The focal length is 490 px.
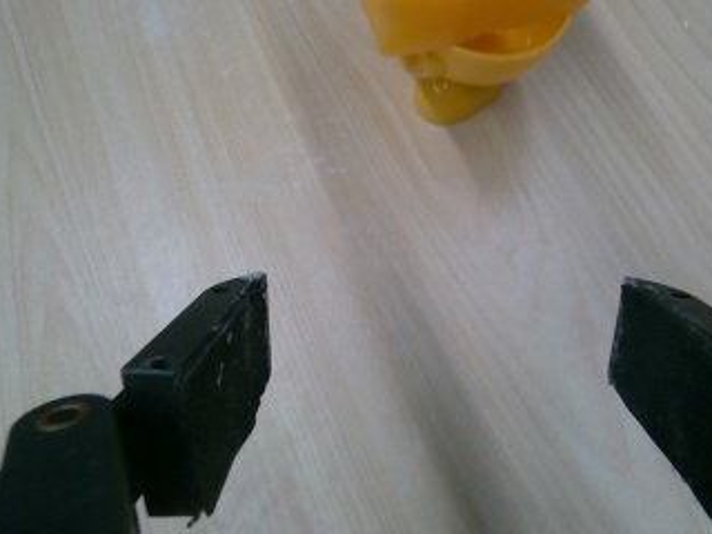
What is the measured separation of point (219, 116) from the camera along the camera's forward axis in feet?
0.736

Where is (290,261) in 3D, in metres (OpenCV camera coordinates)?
(-0.026, -0.002, 0.197)

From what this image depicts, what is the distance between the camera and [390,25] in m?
0.134

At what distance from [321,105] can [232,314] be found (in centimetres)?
15.8

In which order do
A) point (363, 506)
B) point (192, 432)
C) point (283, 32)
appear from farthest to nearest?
1. point (283, 32)
2. point (363, 506)
3. point (192, 432)

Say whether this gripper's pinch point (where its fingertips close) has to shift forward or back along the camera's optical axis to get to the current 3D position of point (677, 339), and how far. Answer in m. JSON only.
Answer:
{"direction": "back", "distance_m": 0.036}

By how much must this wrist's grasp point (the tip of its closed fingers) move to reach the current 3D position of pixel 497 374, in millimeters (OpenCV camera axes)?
(34, 33, 61)

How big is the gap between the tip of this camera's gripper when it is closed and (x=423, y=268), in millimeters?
79

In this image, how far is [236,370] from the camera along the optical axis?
8.4 cm

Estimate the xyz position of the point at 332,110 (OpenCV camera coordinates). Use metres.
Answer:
(-0.010, -0.070, 0.218)

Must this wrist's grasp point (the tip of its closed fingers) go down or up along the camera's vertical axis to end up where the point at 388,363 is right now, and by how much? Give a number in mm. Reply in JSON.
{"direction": "down", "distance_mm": 29}

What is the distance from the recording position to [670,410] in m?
0.077

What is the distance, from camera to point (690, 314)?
2.95 inches

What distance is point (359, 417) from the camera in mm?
175

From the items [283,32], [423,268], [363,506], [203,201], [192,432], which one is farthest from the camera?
[283,32]

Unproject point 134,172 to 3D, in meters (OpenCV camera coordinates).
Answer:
(-0.097, -0.042, 0.221)

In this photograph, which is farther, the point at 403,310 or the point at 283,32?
the point at 283,32

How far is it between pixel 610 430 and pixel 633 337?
0.092 metres

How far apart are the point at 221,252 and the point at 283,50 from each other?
10.4cm

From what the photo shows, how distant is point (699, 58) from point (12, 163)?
314 mm

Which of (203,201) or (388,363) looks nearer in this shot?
(388,363)

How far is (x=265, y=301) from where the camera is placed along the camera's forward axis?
3.87 inches

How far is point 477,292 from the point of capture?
0.183 metres

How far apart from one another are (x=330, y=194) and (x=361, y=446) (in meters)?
0.100

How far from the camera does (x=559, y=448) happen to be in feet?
0.533

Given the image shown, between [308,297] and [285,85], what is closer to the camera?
[308,297]

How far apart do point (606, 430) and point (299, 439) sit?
0.355 ft
